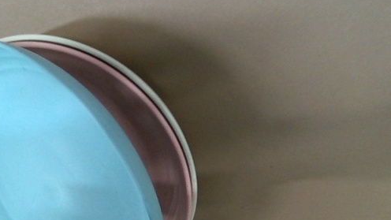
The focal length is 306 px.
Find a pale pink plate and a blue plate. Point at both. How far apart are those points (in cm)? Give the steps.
Pale pink plate: pixel (154, 151), depth ≈ 19.3 cm
Blue plate: pixel (33, 170), depth ≈ 18.7 cm
Difference across the image ≈ 7.5 cm
Depth difference = 19.3 - 18.7 = 0.6 cm
Distance = √(difference across the image² + depth difference²) = √(7.5² + 0.6²) = 7.5 cm
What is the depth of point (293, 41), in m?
0.17
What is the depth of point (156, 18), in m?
0.18
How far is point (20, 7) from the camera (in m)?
0.20
